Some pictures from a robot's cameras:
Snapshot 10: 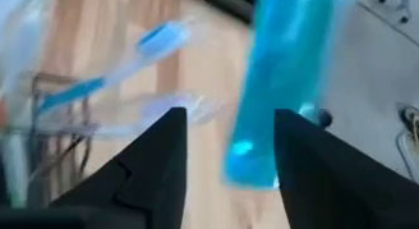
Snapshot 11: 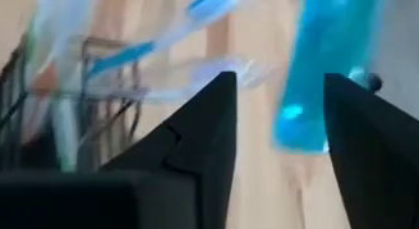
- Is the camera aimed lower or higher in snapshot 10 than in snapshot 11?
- Higher.
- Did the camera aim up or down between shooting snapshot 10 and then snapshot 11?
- Down.
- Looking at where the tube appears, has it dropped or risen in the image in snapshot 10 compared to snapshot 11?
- Dropped.
